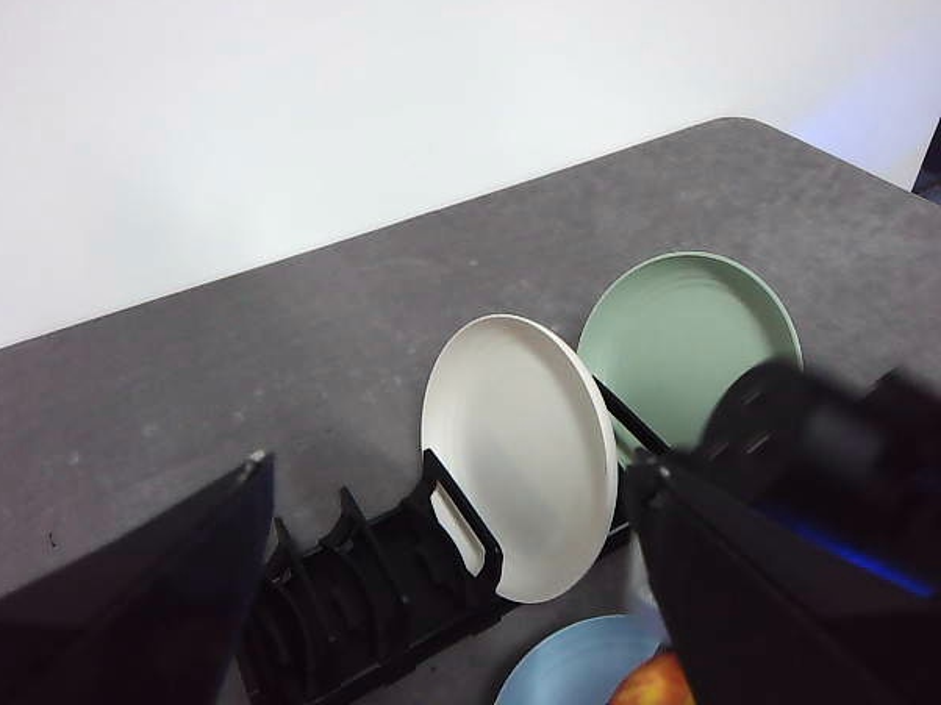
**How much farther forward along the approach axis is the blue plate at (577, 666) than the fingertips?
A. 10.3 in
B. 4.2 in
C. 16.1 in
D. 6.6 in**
A.

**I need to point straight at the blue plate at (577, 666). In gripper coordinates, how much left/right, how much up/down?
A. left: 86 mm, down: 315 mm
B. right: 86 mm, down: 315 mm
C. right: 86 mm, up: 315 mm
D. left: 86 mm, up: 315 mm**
B.

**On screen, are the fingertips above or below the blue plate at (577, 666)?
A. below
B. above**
B.

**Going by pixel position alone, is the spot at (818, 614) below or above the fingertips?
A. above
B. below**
B.

